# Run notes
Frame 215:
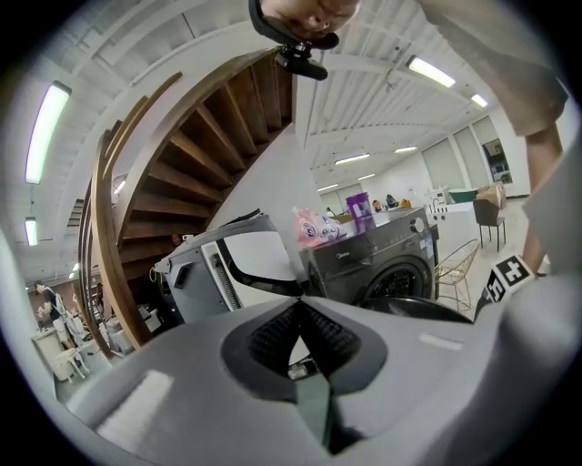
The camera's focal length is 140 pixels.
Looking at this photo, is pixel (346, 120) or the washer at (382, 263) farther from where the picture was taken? pixel (346, 120)
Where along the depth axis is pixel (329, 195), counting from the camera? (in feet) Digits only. 16.9
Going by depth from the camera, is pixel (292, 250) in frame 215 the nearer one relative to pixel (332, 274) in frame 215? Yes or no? no
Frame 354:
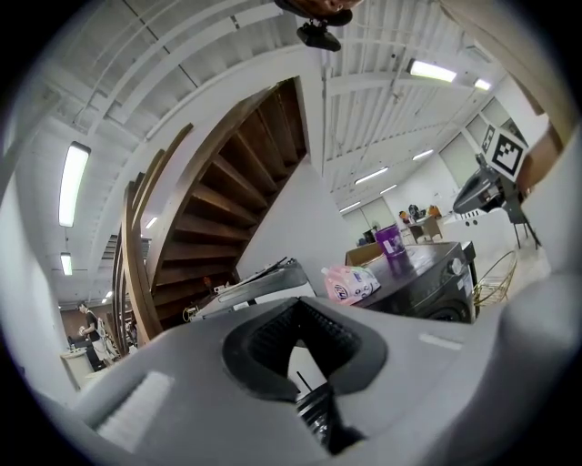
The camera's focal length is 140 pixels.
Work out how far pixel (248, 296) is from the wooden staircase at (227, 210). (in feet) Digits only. 3.0
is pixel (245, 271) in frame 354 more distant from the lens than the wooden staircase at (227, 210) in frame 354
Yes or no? yes
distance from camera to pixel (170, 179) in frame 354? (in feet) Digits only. 2.9
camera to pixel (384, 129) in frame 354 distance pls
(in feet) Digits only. 6.6
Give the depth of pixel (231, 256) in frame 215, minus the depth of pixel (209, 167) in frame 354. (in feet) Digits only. -0.9
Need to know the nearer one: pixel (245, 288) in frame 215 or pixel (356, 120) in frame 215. pixel (245, 288) in frame 215
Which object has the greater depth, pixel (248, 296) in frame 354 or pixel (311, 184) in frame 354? pixel (311, 184) in frame 354
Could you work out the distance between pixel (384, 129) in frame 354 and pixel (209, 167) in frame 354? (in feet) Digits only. 10.1
